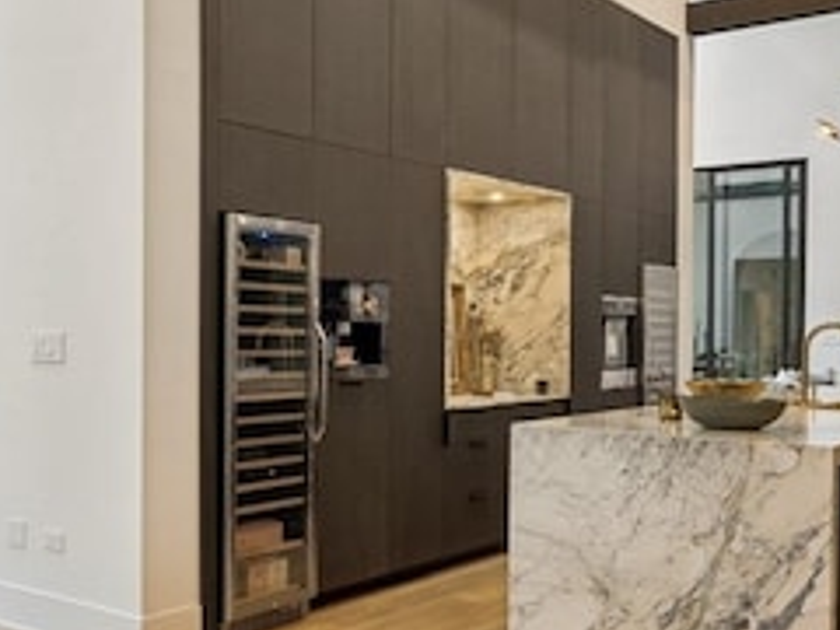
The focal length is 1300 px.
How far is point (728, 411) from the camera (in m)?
4.28
